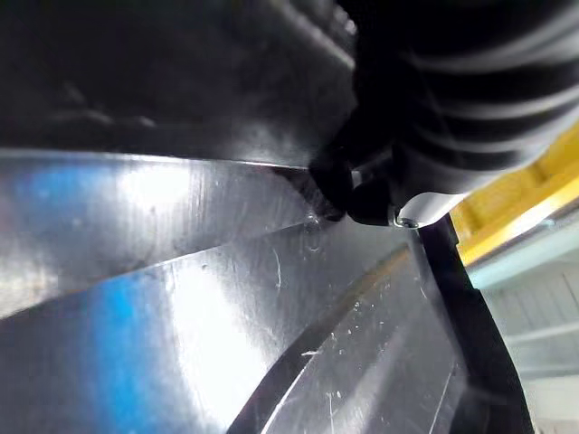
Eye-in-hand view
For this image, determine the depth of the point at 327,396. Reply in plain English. The depth at the point at 327,396 is 4.2 inches.
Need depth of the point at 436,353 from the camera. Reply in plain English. From the lens, the point at 436,353 is about 6.7 inches away.
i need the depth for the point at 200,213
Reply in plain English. The camera sees the point at 200,213 at a depth of 3.4 inches.
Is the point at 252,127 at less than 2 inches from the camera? no
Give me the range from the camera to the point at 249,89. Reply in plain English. From the lens, the point at 249,89 is about 3.2 inches away.
